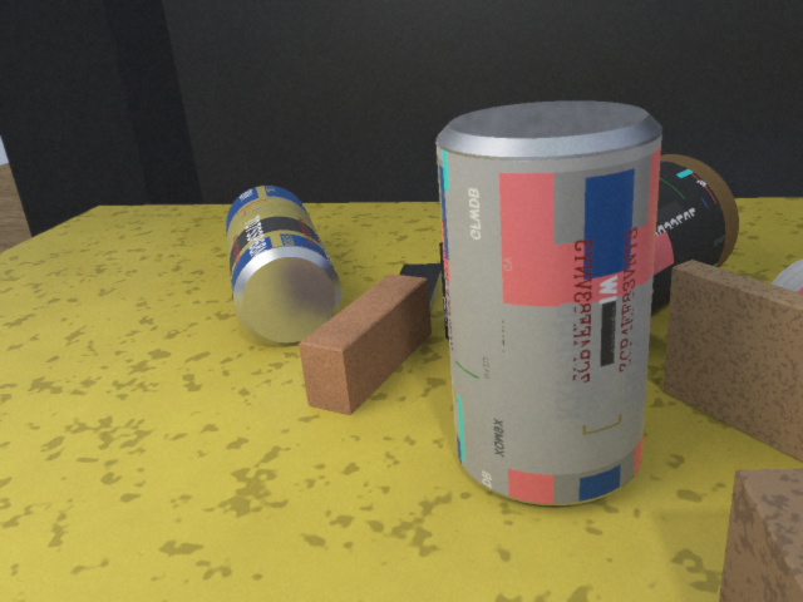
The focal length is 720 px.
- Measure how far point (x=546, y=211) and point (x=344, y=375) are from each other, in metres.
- 0.128 meters.
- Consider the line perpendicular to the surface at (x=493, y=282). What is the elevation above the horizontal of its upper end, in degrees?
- 0 degrees.
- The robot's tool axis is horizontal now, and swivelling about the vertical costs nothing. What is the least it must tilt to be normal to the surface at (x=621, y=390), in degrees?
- 0 degrees.
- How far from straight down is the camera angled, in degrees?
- 66 degrees.
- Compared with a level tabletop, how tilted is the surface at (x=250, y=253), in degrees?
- 33 degrees.
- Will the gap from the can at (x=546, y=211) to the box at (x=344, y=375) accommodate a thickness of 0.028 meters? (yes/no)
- Yes.
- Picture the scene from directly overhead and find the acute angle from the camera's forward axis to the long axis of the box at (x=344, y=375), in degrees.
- 30 degrees.
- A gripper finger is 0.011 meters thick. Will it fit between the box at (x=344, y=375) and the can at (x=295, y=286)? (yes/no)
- Yes.
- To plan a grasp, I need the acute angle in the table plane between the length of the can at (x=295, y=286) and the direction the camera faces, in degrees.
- 12 degrees.
